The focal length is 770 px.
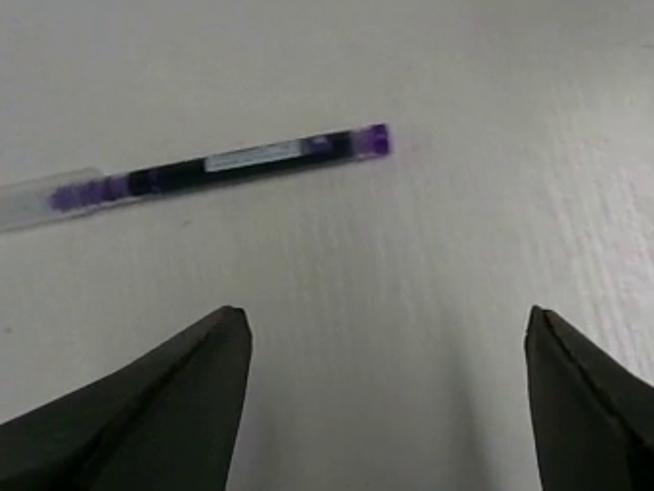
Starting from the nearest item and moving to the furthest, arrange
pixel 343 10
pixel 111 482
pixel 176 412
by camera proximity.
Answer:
pixel 111 482 → pixel 176 412 → pixel 343 10

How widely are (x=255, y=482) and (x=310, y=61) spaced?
0.441 feet

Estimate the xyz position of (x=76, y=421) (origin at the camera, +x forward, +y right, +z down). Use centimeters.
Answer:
(9.4, -2.9, 2.1)

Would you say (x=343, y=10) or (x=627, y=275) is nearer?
(x=627, y=275)

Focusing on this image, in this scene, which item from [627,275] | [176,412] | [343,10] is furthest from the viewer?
[343,10]

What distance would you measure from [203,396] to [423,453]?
12.0 centimetres

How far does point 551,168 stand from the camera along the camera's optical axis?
23.0cm

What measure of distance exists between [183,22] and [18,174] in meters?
0.076

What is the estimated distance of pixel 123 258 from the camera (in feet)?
0.846

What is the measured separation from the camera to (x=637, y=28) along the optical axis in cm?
22.9

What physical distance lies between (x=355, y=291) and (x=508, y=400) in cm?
5.8

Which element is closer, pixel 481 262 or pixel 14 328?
pixel 481 262

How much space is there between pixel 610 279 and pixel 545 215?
0.027 meters

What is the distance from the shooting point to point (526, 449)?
221mm

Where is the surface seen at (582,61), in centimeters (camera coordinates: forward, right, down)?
(23.2, 8.0, -5.8)

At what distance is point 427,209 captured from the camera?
0.237 m

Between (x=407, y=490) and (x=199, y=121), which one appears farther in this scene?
(x=199, y=121)

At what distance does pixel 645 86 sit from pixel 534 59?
0.036 meters

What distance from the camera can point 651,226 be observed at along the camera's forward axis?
221mm

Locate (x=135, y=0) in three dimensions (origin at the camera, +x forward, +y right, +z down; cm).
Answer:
(26.9, -6.5, -8.4)

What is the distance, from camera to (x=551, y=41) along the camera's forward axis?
0.770 feet

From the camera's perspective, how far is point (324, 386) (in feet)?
0.780

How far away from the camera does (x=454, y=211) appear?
9.26 inches
